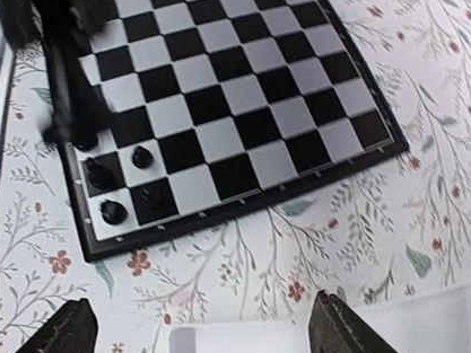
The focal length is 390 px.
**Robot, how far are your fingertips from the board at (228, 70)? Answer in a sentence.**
The board at (228, 70) is located 25.4 cm from the end effector's fingertips.

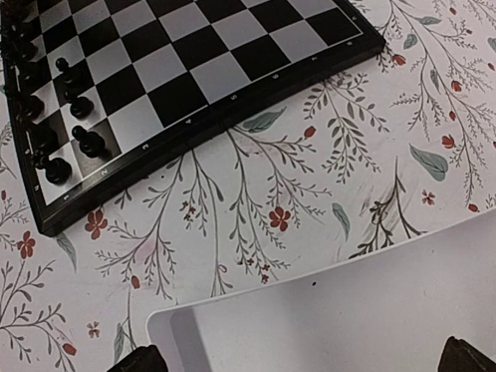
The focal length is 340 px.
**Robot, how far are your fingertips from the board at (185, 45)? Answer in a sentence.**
The board at (185, 45) is located 21.8 cm from the end effector's fingertips.

